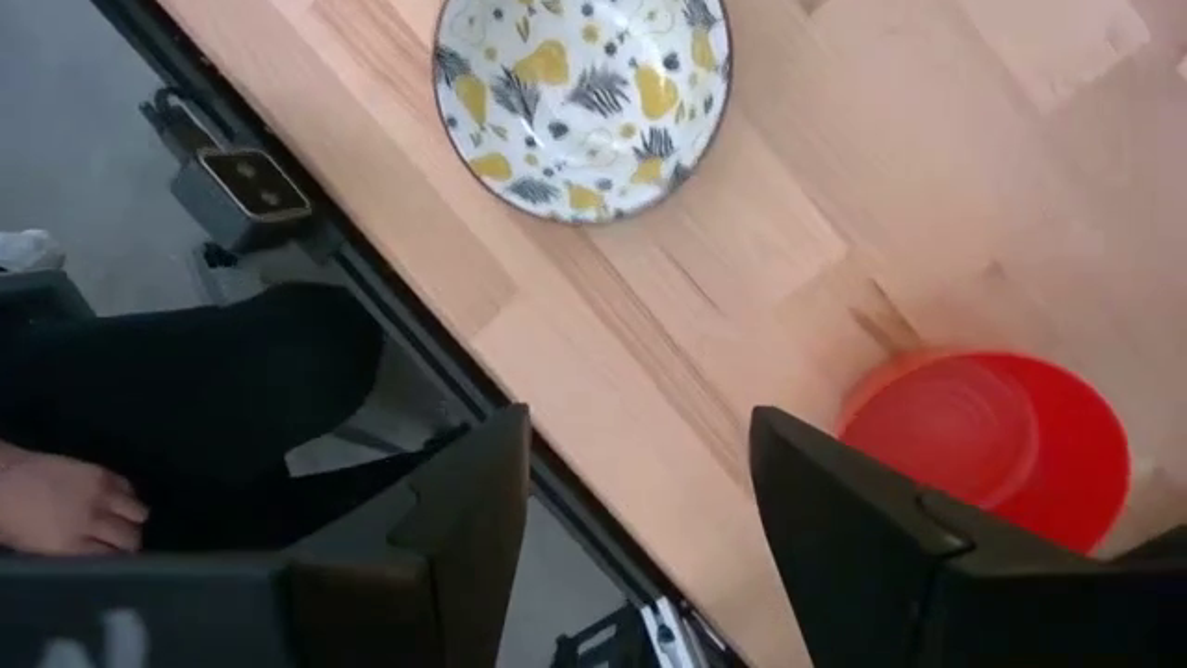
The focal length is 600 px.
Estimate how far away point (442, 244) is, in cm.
32.8
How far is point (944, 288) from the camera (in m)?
0.300
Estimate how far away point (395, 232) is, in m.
0.332
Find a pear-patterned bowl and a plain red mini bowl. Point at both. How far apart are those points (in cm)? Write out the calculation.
Pear-patterned bowl: at (583, 82), depth ≈ 28.3 cm
Plain red mini bowl: at (987, 423), depth ≈ 30.4 cm
Difference across the image ≈ 26.4 cm
Depth difference = 30.4 - 28.3 = 2.1 cm
Total distance = √(difference across the image² + depth difference²) = √(26.4² + 2.1²) = 26.5 cm
